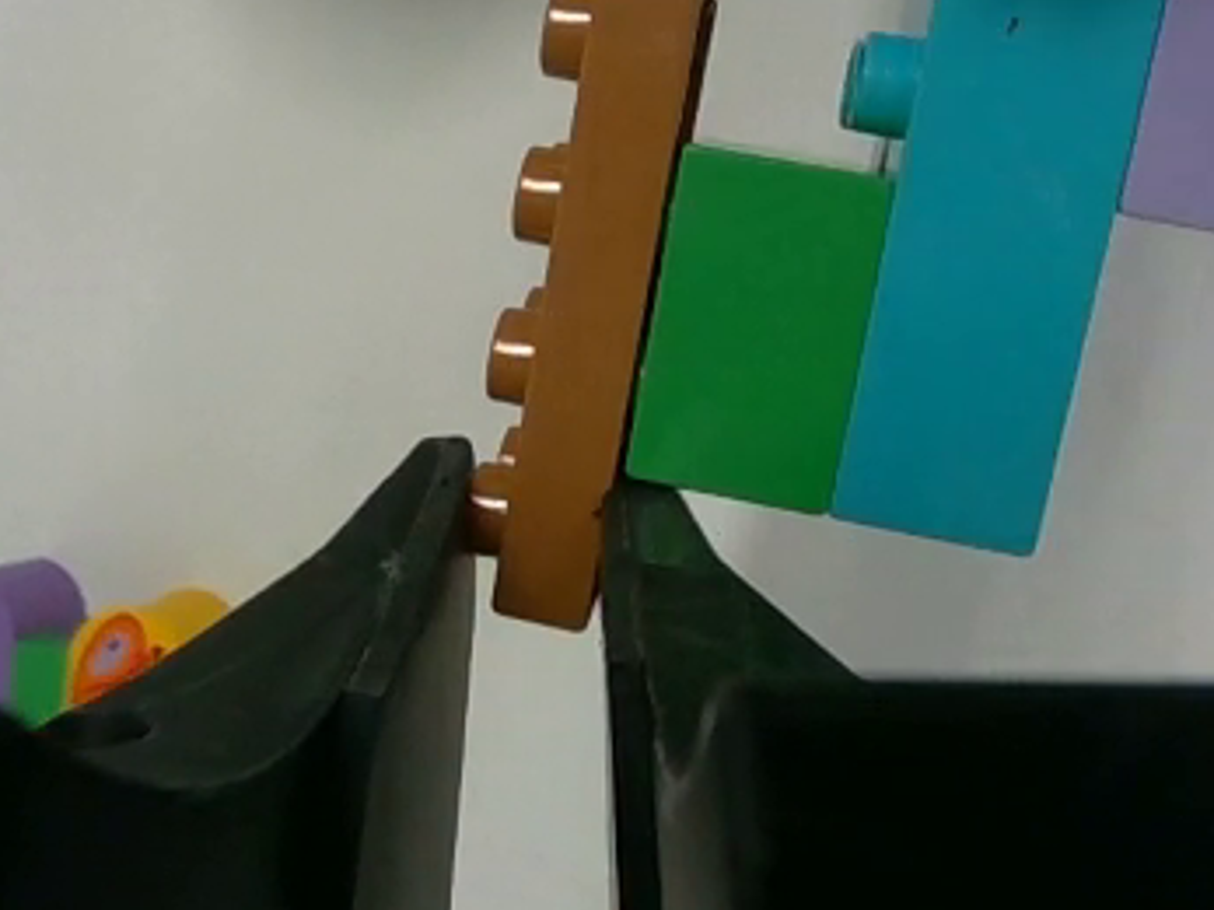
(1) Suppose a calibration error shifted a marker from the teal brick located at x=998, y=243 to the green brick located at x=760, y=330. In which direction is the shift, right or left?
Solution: Left
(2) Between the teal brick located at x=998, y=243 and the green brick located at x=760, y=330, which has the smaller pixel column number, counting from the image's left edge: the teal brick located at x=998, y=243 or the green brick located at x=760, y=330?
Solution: The green brick
